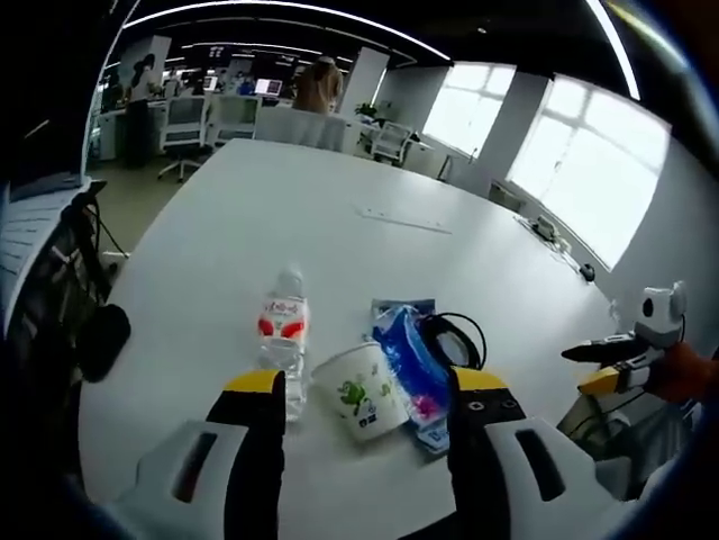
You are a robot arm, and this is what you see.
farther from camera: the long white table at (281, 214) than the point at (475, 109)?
nope
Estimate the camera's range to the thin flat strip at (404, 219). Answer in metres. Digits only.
0.613
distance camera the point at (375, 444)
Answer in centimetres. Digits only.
18.6
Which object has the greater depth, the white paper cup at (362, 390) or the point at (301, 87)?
point at (301, 87)
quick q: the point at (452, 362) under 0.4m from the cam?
yep
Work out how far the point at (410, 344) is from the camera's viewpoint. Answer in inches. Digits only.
10.1
